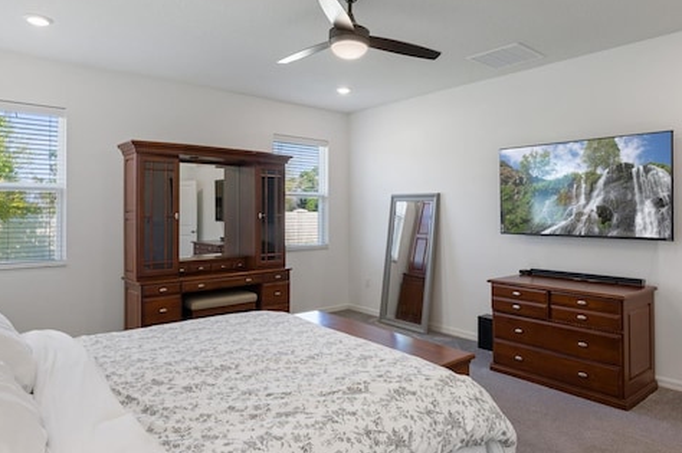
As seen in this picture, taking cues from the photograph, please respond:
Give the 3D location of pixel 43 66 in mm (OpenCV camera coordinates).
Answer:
(-2574, -1392, 4089)

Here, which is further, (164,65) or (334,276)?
(334,276)

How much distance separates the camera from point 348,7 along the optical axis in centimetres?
280

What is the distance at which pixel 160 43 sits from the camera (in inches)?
146

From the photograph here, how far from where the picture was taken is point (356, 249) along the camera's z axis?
247 inches

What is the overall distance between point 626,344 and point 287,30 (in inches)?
130

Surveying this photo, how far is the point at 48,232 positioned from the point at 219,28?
7.94 ft

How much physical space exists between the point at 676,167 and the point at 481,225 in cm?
180

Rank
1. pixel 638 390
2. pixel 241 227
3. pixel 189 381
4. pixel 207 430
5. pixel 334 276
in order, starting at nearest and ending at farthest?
pixel 207 430 → pixel 189 381 → pixel 638 390 → pixel 241 227 → pixel 334 276

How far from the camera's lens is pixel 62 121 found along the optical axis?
13.9 feet

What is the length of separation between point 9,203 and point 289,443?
3.76 meters

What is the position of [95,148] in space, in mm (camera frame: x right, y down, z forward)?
(-2268, -727, 4379)

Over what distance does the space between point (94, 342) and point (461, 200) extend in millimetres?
3657

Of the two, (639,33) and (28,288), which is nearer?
(639,33)

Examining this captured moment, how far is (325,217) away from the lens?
20.3 feet

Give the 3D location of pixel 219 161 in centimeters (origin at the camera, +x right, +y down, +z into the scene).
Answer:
(-124, -67, 478)

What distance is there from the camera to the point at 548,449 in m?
2.66

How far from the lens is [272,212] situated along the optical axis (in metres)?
5.04

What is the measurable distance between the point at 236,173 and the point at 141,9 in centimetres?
208

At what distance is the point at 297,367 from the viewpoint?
2.18 meters

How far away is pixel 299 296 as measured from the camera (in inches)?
233

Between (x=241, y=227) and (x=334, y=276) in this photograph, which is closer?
(x=241, y=227)

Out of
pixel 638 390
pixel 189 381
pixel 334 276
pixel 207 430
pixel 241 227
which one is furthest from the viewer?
pixel 334 276
